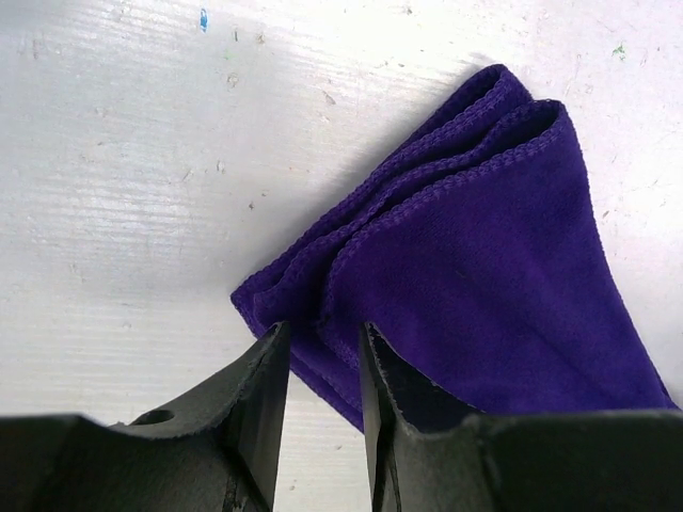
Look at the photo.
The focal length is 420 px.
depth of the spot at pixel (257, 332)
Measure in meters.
Somewhere near 0.173 meters.

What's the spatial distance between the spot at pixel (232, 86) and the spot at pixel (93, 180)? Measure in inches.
2.3 inches

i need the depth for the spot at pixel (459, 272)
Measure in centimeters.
About 16.7 centimeters from the camera.

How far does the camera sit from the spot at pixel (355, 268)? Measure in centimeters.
15.5 centimeters, roughly.

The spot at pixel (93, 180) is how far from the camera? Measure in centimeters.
About 14.6 centimeters from the camera.

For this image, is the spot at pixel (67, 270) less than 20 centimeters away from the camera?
yes

